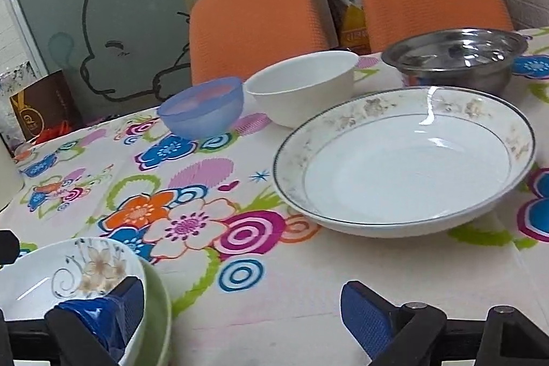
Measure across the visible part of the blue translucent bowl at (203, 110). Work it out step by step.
Actual size ≈ 8.5 cm
Opposite edges: (164, 123), (243, 99)
Size in pixels = √((243 - 164)² + (123 - 99)²) = 83 px
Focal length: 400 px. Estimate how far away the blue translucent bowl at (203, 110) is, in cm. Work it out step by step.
Depth = focal length × actual size / size in pixels = 400 × 8.5 / 83 = 41.0 cm
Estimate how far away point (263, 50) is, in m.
0.927
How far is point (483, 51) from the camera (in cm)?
33.0
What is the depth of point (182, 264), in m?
0.254
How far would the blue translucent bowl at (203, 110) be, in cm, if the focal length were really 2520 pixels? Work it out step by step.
Depth = focal length × actual size / size in pixels = 2520 × 8.5 / 83 = 258.1 cm
